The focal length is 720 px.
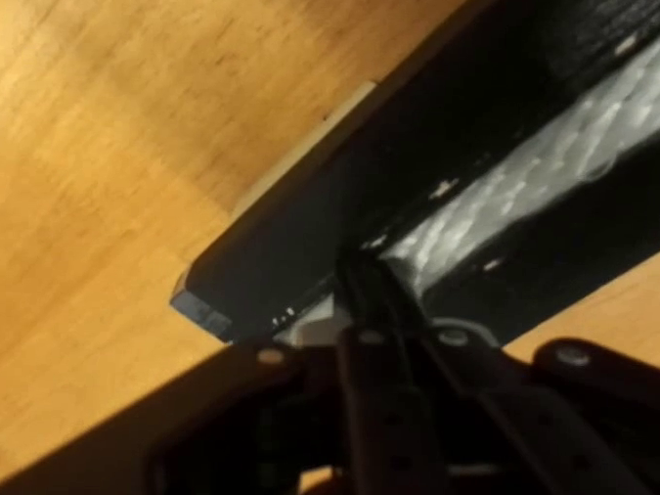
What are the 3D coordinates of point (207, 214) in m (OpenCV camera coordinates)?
(-0.041, -0.011, 0.237)

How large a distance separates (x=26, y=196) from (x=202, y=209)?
0.063 metres

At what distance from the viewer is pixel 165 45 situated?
20.4 cm

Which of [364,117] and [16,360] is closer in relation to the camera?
[364,117]

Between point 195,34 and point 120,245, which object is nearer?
point 195,34

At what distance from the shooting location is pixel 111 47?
0.205 m

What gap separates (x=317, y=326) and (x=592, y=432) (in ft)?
0.258

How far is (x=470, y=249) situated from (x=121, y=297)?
14.7cm

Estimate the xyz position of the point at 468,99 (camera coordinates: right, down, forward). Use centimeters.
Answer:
(2.7, -2.9, 14.5)

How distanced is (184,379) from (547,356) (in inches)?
2.42

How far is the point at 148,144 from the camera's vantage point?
22.3 cm

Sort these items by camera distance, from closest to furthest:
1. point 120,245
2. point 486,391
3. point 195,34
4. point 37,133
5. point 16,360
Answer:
point 486,391 → point 195,34 → point 37,133 → point 120,245 → point 16,360

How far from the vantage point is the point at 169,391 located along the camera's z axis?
0.109 m

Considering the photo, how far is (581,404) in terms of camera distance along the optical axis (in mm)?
119

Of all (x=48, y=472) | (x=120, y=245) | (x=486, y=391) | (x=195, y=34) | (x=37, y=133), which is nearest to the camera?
(x=48, y=472)

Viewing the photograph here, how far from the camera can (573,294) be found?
0.169m

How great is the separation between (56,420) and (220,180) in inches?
5.95

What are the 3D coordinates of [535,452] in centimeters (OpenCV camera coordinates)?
(2.5, 2.6, 9.5)

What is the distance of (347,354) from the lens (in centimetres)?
12.3

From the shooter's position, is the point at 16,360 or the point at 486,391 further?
the point at 16,360

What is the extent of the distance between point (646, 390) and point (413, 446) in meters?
0.045

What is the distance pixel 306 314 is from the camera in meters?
0.179

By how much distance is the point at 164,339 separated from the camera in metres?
0.272
